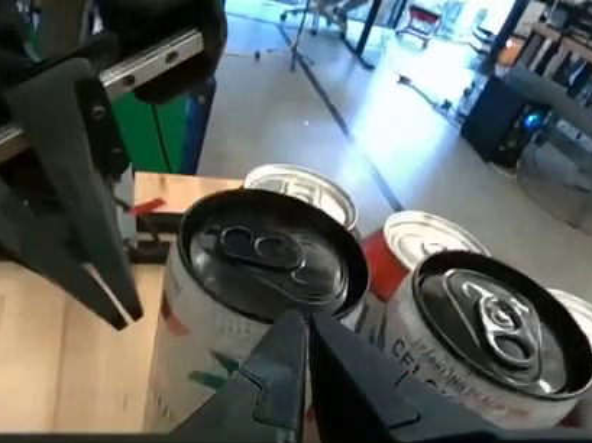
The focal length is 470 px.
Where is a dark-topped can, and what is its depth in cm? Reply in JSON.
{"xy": [487, 339], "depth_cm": 12.4}
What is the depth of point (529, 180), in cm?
305.2
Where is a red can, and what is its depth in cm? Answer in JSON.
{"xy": [416, 233], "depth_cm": 22.0}
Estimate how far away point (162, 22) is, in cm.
17.4
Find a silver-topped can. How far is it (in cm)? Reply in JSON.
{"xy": [291, 180], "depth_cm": 22.4}
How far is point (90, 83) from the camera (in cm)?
15.3
